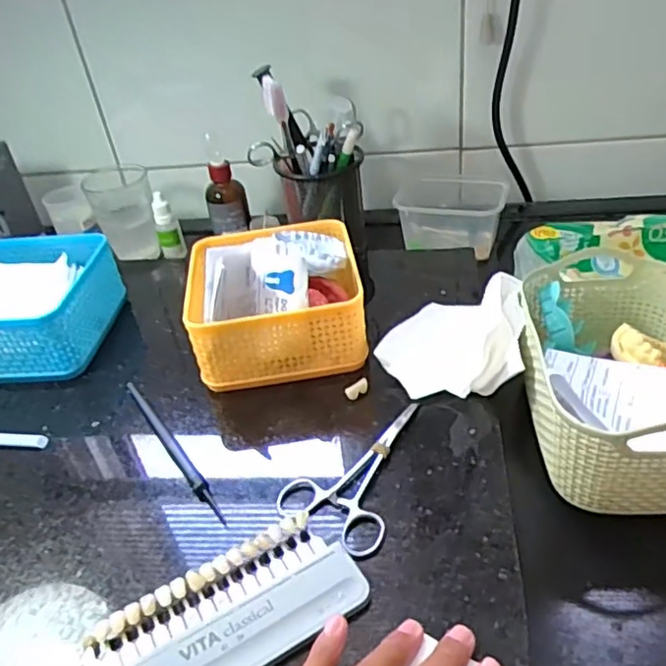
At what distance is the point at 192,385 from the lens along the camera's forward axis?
18.77 inches

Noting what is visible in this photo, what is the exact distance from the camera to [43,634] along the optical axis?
1.090 ft

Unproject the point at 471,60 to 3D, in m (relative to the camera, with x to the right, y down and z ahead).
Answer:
(0.140, -0.274, 0.627)

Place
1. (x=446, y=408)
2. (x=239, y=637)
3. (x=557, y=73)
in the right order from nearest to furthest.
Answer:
(x=239, y=637), (x=446, y=408), (x=557, y=73)

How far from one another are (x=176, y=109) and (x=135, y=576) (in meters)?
0.645

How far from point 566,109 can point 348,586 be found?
1.819ft

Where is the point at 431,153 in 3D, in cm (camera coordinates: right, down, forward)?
(11.0, -20.0, 69.5)

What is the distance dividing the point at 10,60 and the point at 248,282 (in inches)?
29.75

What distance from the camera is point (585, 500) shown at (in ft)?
1.201

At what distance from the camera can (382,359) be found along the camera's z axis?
0.458m

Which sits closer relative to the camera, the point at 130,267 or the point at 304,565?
the point at 304,565

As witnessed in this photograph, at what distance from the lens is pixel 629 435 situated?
1.062ft

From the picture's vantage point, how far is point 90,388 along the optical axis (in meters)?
0.505

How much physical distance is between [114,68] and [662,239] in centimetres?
61.2

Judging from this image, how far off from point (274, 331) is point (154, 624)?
20.0 cm

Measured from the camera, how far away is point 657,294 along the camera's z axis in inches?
17.33

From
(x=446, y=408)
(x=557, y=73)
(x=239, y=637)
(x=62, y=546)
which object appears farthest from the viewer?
(x=557, y=73)

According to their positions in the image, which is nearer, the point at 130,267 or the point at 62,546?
the point at 62,546

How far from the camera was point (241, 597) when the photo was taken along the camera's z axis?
0.333 meters

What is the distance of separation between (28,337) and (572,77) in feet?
1.898

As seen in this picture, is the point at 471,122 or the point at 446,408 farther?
the point at 471,122

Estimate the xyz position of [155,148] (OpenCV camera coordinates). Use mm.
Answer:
(-226, -234, 794)

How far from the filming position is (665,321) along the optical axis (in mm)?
442
